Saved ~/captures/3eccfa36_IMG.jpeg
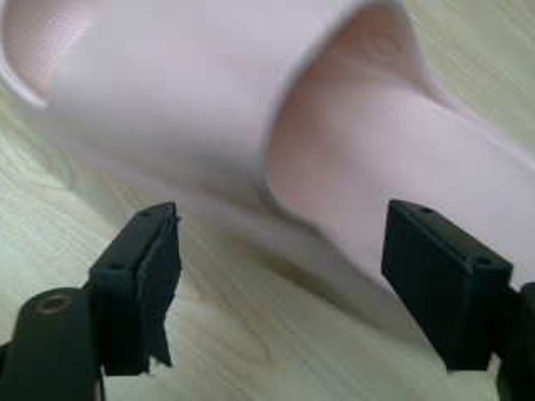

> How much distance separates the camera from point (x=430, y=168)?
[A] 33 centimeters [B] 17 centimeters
B
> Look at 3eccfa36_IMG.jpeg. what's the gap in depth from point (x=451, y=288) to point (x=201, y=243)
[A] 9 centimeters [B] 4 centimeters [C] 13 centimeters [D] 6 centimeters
A
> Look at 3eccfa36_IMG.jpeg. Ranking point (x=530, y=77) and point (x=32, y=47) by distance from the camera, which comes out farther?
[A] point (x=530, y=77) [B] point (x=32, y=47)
A
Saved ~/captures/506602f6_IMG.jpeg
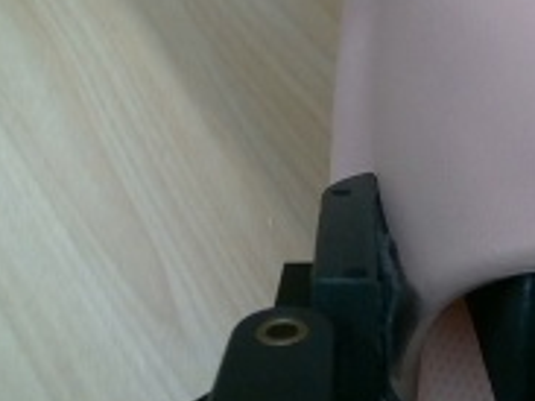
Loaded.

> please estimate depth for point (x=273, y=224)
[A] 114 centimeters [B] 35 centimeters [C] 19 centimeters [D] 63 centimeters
C
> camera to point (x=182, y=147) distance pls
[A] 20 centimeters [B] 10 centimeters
A
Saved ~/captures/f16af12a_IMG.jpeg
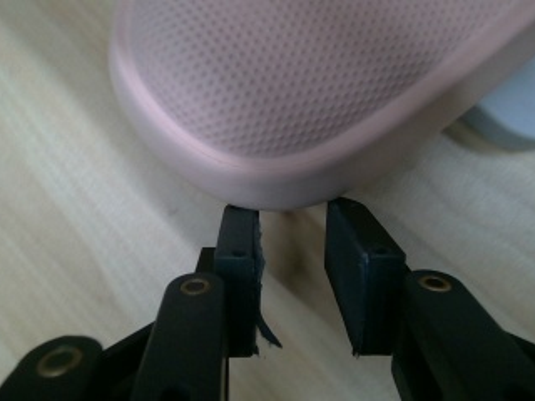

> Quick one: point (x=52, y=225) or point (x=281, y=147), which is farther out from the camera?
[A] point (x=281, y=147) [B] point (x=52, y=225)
B
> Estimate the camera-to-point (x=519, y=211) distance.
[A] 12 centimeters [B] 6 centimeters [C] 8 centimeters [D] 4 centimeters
A
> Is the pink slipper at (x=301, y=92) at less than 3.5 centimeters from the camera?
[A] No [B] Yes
A
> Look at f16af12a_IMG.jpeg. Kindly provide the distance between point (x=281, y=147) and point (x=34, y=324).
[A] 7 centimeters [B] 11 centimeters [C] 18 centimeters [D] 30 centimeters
B
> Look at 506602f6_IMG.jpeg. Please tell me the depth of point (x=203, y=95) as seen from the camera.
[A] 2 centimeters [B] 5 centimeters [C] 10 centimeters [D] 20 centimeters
D
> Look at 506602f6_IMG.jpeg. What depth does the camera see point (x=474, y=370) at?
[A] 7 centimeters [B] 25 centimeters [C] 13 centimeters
C
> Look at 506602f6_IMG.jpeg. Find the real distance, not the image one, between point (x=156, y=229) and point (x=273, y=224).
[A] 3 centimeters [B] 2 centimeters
A
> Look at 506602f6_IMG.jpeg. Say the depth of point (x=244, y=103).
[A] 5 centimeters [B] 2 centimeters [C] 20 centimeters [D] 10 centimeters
C
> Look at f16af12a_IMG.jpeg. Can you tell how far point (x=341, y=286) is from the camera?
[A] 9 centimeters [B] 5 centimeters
A
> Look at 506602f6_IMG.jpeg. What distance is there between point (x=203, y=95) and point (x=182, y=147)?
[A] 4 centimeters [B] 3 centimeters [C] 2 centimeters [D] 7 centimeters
C
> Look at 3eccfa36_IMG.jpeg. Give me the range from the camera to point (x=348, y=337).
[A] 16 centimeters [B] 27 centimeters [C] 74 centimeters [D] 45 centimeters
A
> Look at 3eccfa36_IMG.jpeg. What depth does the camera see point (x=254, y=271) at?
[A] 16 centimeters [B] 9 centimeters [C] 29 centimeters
A
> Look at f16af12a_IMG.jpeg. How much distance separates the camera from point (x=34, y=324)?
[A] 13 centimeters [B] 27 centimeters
A
